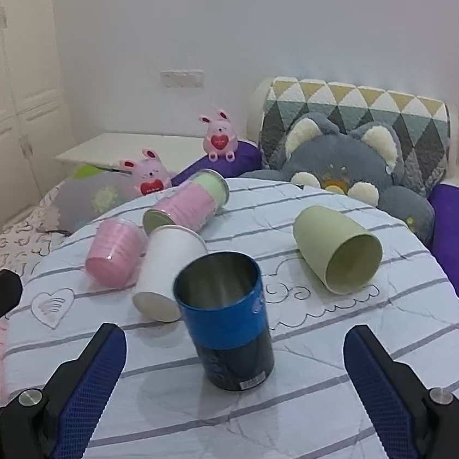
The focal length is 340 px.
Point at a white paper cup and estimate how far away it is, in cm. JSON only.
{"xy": [174, 246], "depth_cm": 36.2}
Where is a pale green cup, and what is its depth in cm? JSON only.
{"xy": [359, 258], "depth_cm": 38.4}
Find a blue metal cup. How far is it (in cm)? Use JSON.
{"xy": [219, 290], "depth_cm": 27.9}
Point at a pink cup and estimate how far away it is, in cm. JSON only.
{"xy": [117, 246], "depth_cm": 39.4}
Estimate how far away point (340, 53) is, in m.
1.074
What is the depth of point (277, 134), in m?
1.149
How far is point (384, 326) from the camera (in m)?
0.323
